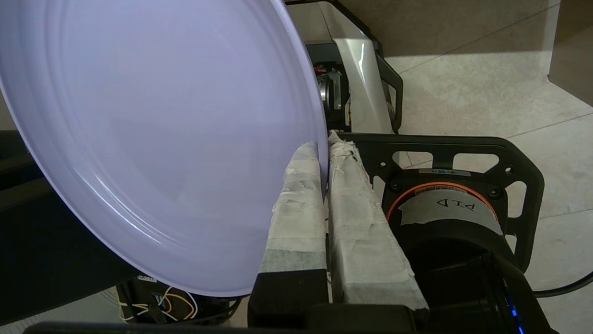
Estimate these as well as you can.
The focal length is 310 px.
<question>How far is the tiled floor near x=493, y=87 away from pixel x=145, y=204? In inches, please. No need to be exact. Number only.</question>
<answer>38</answer>
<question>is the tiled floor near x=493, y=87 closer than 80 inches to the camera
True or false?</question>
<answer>true</answer>
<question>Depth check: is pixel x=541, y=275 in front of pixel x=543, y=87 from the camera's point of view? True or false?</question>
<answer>false</answer>
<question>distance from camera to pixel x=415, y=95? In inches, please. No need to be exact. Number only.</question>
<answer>37</answer>
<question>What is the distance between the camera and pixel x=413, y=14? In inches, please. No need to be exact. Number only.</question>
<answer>33</answer>
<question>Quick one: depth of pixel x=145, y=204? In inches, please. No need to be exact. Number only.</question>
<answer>9</answer>
